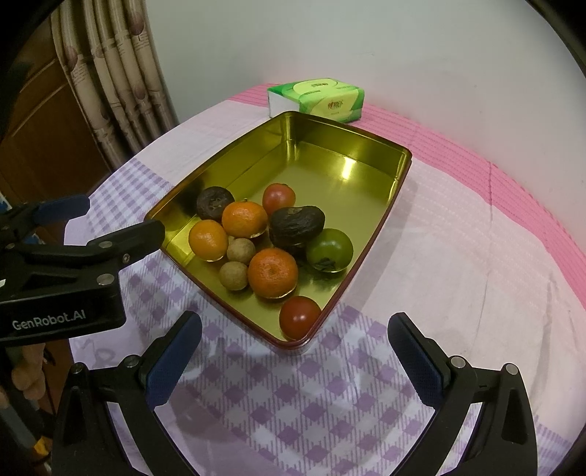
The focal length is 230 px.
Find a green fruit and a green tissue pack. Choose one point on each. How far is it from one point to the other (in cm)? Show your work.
Green fruit: at (330, 250), depth ≈ 16.8 cm
Green tissue pack: at (317, 98), depth ≈ 27.0 cm
Difference across the image ≈ 21.7 cm
Depth difference = 27.0 - 16.8 = 10.2 cm
Distance = √(difference across the image² + depth difference²) = √(21.7² + 10.2²) = 24.0 cm
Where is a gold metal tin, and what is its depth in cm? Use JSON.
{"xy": [330, 147], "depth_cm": 27.8}
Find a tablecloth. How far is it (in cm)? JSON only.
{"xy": [458, 238], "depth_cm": 20.7}
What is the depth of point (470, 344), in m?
0.146
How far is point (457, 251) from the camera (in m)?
0.198
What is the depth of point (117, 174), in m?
0.304
